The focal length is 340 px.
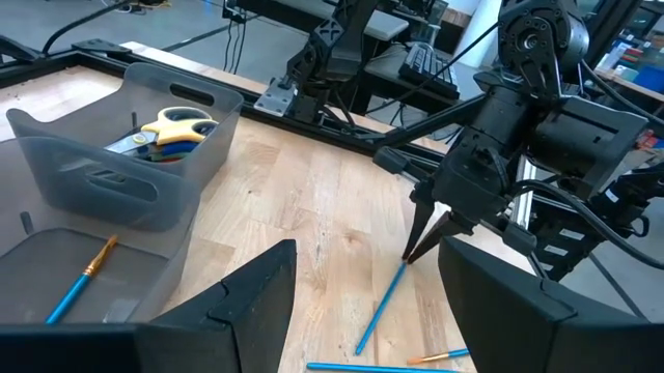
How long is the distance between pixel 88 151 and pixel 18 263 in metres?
0.096

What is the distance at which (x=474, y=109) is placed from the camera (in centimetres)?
52.2

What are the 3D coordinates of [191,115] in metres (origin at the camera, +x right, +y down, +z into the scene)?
(-0.176, -0.092, 0.412)

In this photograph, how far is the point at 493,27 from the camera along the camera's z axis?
292 millimetres

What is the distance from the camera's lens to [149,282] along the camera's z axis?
266mm

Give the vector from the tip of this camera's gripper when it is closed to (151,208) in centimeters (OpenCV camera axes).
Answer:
(-15.9, -0.4, 16.3)

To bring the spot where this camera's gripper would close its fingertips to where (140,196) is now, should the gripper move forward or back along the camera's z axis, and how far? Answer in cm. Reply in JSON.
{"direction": "forward", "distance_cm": 15.9}

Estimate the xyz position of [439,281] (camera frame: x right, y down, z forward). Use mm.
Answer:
(116, 101, 371)

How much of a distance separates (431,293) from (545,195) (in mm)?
401

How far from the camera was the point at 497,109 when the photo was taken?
0.307 metres

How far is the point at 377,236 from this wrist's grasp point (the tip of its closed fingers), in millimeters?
300

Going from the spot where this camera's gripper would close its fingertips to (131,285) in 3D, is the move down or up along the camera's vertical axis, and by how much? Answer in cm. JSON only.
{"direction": "down", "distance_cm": 5.6}

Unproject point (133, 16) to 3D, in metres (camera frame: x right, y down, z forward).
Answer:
(-2.091, -1.808, 3.453)

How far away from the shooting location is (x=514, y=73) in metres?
0.294

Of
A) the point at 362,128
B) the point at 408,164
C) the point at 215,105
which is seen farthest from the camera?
the point at 362,128

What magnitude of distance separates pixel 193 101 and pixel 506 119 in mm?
359

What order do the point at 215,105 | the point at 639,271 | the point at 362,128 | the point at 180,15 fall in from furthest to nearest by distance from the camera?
the point at 180,15 → the point at 639,271 → the point at 362,128 → the point at 215,105

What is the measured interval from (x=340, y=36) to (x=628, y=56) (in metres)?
4.628

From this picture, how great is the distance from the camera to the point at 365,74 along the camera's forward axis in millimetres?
840

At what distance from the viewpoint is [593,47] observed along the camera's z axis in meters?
0.454

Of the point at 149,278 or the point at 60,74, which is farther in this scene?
the point at 60,74

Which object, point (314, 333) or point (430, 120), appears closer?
point (314, 333)

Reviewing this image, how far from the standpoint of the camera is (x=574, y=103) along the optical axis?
282mm

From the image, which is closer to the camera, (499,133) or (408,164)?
(499,133)

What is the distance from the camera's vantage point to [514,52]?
0.286 m

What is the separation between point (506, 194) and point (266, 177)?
0.278 meters

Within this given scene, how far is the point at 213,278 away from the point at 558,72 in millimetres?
344
